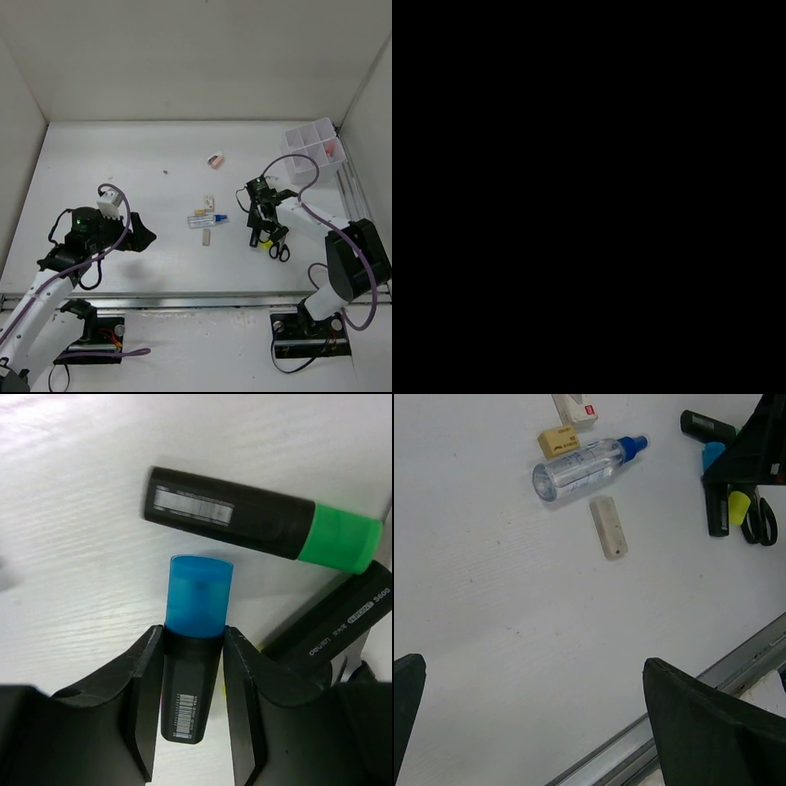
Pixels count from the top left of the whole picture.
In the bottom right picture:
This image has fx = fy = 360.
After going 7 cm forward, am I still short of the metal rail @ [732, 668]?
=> Yes
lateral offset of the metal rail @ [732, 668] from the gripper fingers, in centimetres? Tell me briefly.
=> About 21.9 cm right.
